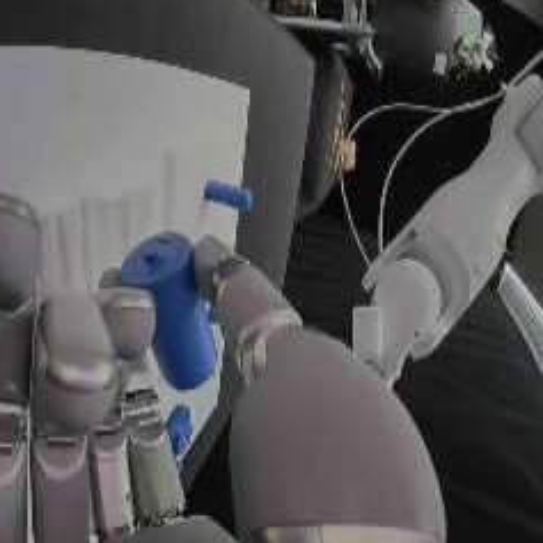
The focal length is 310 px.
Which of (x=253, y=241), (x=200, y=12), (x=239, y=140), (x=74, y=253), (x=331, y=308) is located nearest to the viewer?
(x=74, y=253)

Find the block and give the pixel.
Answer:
[175,310]

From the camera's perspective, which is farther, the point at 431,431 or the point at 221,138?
the point at 431,431

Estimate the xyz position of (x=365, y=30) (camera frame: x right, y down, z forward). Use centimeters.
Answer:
(40.6, -76.1, 112.6)

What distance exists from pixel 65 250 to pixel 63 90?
71mm

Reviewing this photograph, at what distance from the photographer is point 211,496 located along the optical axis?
2.683 feet

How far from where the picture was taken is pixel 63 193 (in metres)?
0.139

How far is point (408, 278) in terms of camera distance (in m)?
0.336

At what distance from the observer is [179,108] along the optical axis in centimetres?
23.2

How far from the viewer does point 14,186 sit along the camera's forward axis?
0.110 metres

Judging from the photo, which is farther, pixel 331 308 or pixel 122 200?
pixel 331 308

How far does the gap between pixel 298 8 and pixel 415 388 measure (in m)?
1.543

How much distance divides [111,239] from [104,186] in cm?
2.9

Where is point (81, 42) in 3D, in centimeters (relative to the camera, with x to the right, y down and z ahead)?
(-9.4, -10.7, 13.3)

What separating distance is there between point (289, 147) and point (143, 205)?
438 millimetres

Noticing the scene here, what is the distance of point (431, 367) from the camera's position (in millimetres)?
1606

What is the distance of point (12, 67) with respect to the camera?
0.097 m

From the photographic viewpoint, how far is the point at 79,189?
0.150 meters
